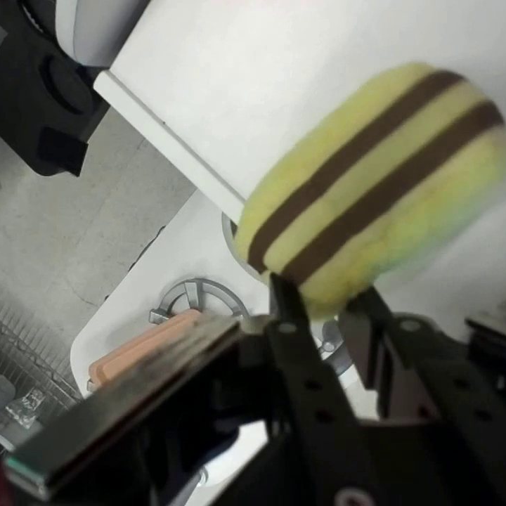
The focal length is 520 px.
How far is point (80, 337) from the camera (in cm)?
76.4
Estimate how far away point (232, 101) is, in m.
0.193
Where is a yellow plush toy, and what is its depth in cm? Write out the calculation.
Location: (378, 185)
Edges: (276, 272), (484, 95)
Span in pixels = √((484 - 276)² + (272 - 95)²) = 273 px
Actual span ≈ 7.0 cm
Depth = focal length · actual span / span in pixels = 520 · 7.0 / 273 = 13.3 cm
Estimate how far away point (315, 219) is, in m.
0.140
